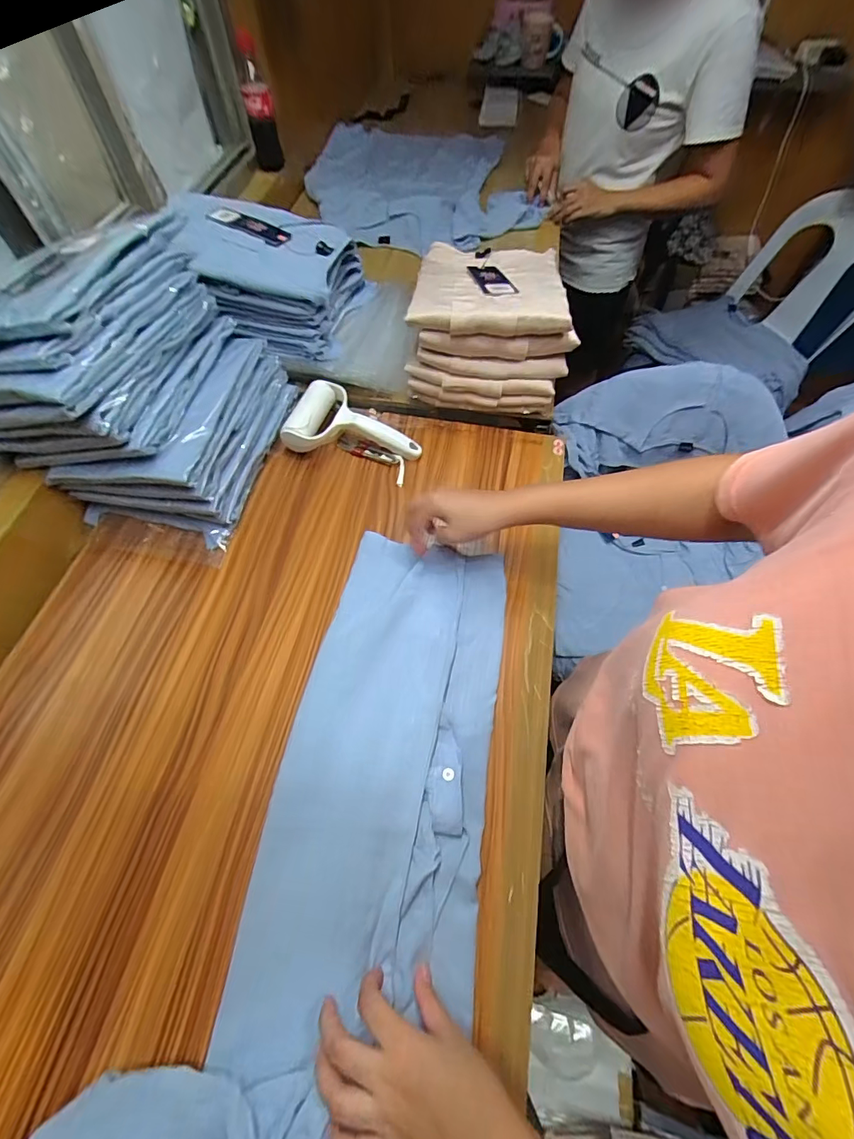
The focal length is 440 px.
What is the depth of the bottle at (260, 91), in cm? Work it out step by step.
Endpoints: (241, 27), (274, 172)
Actual size ≈ 29.0 cm
Apparent size = √((274 - 241)² + (172 - 27)²) = 149 px
Depth = focal length · actual size / apparent size = 440 · 29.0 / 149 = 85.6 cm
